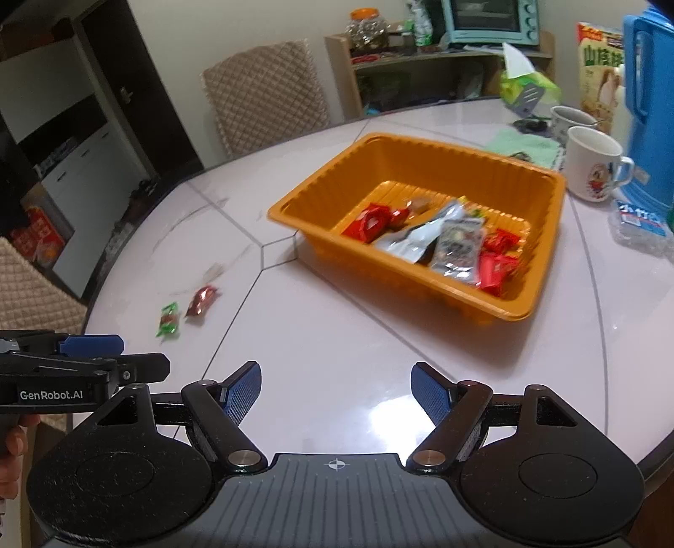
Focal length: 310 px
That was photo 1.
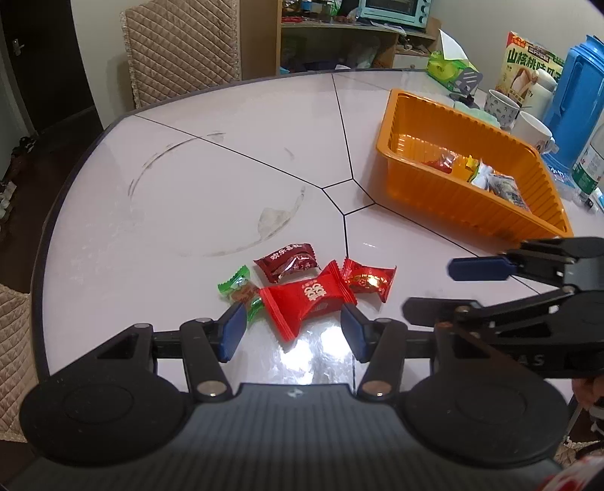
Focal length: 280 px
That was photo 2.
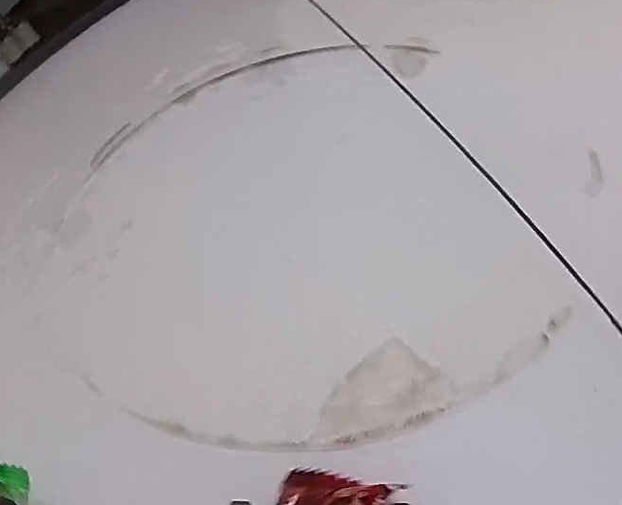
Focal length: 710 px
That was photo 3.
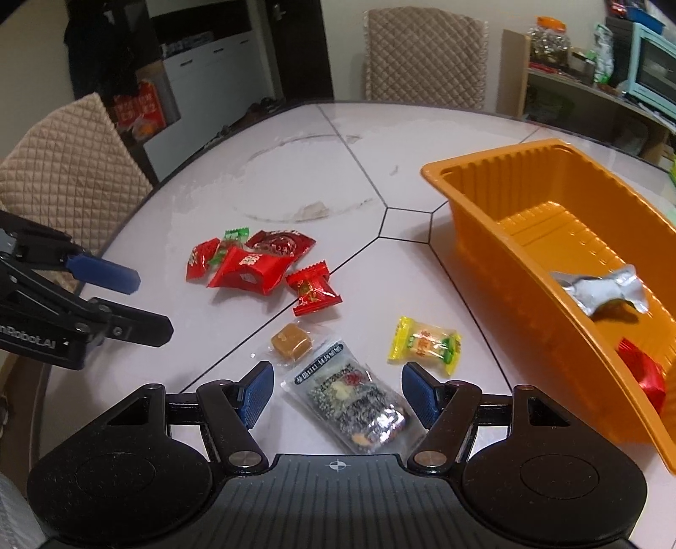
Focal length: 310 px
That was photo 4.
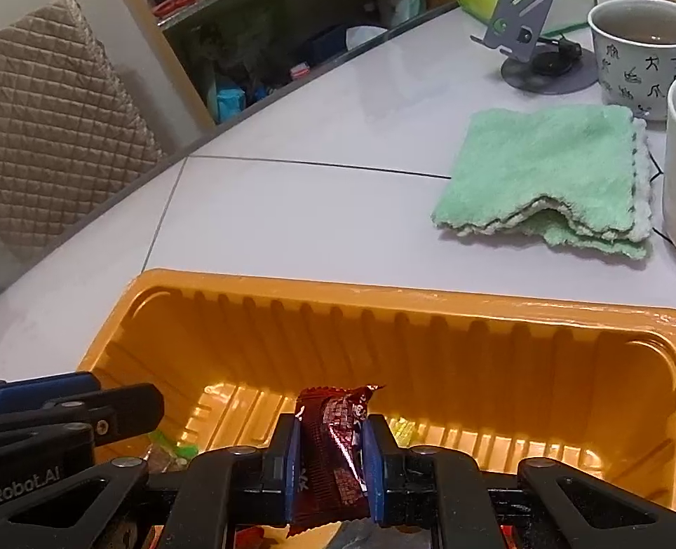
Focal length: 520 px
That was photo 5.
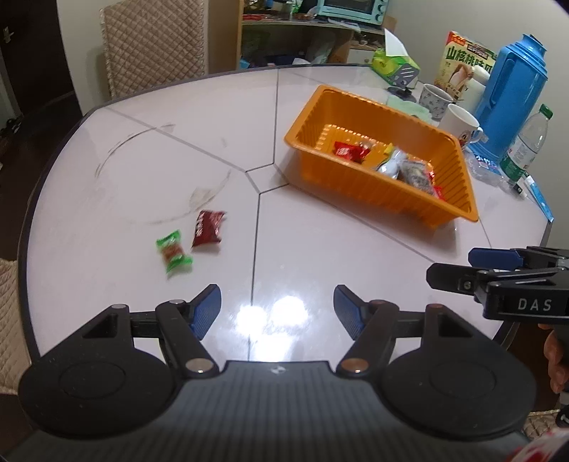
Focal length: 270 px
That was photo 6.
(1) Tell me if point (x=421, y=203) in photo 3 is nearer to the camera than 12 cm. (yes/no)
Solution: no
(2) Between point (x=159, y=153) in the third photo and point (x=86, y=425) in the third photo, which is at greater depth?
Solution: point (x=159, y=153) in the third photo
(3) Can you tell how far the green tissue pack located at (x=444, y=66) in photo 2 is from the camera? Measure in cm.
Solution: 58.0
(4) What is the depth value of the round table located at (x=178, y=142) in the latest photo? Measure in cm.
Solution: 38.4
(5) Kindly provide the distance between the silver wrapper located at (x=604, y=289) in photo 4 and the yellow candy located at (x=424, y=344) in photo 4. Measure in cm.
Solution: 15.2
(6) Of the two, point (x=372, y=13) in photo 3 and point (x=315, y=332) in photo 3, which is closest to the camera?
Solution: point (x=315, y=332) in photo 3
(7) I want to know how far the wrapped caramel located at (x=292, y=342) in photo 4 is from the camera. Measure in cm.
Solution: 20.1
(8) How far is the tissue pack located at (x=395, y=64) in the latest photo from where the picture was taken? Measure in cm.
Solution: 60.2
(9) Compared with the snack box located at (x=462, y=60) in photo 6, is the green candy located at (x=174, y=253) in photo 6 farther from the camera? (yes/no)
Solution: no
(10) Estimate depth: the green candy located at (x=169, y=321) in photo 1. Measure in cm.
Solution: 33.7
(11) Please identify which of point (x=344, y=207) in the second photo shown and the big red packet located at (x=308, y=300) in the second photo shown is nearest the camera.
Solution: big red packet located at (x=308, y=300) in the second photo shown
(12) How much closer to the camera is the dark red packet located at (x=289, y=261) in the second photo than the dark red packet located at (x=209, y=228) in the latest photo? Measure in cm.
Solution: 4.7
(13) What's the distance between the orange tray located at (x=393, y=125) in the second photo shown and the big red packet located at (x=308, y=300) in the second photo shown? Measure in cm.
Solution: 23.5
